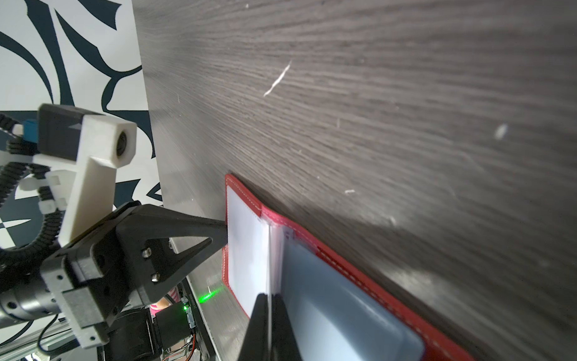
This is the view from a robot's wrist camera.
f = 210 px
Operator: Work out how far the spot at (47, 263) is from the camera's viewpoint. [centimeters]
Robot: 11.3 centimeters.
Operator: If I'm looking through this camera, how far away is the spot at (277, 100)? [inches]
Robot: The camera is 4.0 inches from the spot at (277, 100).
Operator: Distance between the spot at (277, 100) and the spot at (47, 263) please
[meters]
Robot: They're about 0.158 meters apart.
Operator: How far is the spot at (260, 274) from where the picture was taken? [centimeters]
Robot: Somewhere near 14.0 centimeters.
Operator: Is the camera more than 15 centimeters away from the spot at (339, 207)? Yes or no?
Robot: no
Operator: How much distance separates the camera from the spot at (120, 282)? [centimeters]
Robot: Around 14.0 centimeters.
